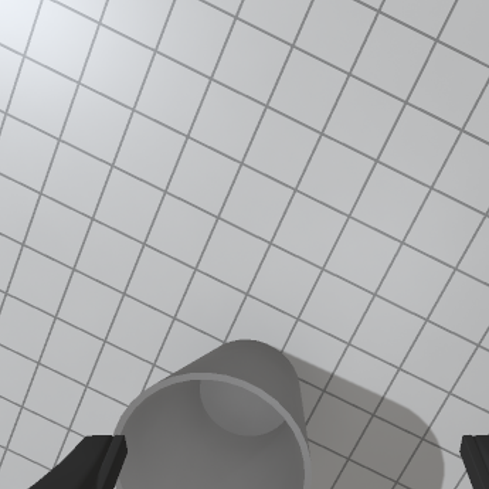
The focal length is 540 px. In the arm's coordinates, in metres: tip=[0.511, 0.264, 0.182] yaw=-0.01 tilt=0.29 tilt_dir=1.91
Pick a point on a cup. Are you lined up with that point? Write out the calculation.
Cup: at (218, 452)
Spot straight below the gripper: (331, 269)
Gap right in the image ~ -0.061 m
Gap up in the image ~ -0.102 m
Image right, in the arm's axes = (cos(yaw), sin(yaw)) = (cos(-0.01), sin(-0.01)) = (1.000, -0.010)
Image up, in the arm's axes = (-sin(yaw), cos(yaw)) = (0.010, 1.000)
Move = gap right * image right + gap up * image up = -0.061 * (1.000, -0.010) + (-0.102) * (0.010, 1.000) = (-0.062, -0.101) m
Target = tip + move = (0.511, 0.264) + (-0.062, -0.101) = (0.449, 0.163) m
Length of the move = sqrt((-0.062)**2 + (-0.101)**2) = 0.119 m
Lined up (within 0.02 m)? 0.119 >= 0.02, so no
